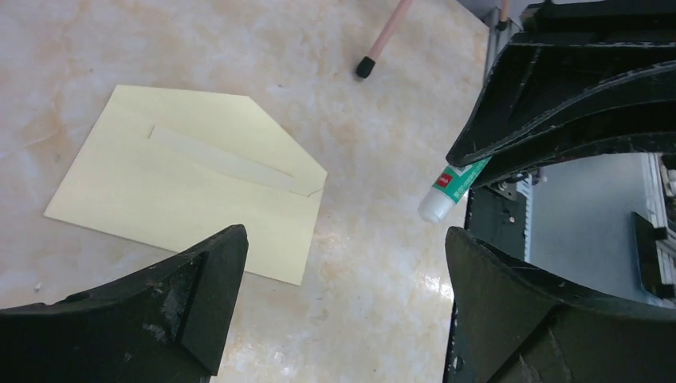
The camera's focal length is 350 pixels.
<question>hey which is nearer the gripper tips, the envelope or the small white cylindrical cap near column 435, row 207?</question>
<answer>small white cylindrical cap</answer>
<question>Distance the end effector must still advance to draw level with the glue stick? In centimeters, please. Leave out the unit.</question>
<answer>6.4</answer>
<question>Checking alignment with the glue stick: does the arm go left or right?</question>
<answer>right</answer>
